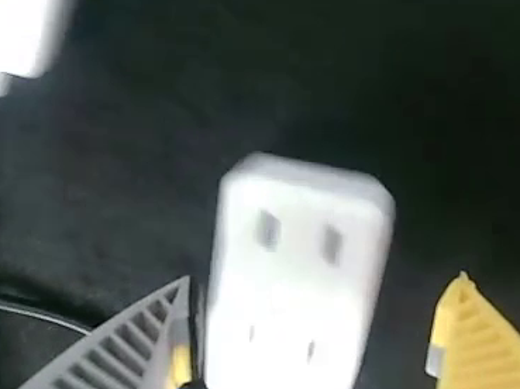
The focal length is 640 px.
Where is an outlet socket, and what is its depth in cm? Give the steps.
Position in the image: (286, 320)
Edge pixels: (209, 285), (372, 316)
Span in pixels = √((372 - 209)² + (316 - 285)²) = 166 px
True span ≈ 3.3 cm
Depth = focal length · true span / span in pixels = 640 · 3.3 / 166 = 12.7 cm
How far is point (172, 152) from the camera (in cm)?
14.8
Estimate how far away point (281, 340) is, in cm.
12.9
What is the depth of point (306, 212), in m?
0.121
